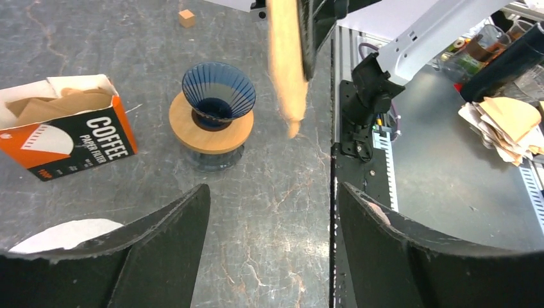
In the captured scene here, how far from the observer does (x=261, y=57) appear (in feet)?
2.08

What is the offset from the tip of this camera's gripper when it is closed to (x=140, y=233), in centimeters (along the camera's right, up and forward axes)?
(-3.8, -0.5, -6.7)

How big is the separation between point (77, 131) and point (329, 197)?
39.9cm

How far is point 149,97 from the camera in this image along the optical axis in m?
0.52

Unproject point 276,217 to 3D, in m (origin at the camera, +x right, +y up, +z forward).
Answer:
(0.001, -0.104, 0.464)

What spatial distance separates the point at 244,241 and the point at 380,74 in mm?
356

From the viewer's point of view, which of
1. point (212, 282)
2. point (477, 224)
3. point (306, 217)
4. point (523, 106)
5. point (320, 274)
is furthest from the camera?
point (523, 106)

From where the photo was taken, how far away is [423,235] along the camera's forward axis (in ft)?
0.26

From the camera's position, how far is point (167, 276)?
0.279 ft

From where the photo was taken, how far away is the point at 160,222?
0.09m

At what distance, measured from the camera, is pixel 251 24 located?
2.236 ft

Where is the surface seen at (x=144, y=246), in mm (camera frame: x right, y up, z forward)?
(-35, -24, 72)

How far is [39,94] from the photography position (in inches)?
13.73

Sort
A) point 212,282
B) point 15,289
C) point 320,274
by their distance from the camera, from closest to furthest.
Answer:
point 15,289, point 212,282, point 320,274

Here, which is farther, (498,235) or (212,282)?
(498,235)

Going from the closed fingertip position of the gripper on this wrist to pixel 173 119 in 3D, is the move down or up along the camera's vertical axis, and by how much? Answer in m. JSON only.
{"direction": "up", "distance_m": 0.068}

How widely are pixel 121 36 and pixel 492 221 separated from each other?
33.48 inches

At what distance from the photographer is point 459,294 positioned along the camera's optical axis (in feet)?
0.17

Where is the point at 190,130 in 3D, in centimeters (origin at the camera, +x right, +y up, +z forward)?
(-11.9, 3.4, 38.3)

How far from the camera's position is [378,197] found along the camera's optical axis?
523 mm

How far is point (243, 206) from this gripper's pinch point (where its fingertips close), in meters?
0.32

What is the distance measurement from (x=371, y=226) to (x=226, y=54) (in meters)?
0.59

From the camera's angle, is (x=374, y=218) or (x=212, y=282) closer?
(x=374, y=218)

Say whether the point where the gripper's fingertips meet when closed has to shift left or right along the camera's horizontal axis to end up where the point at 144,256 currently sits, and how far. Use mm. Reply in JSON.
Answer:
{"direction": "left", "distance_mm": 32}

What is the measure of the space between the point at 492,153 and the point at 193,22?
2.504 ft

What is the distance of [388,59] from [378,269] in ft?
1.46

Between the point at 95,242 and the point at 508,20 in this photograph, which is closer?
the point at 95,242
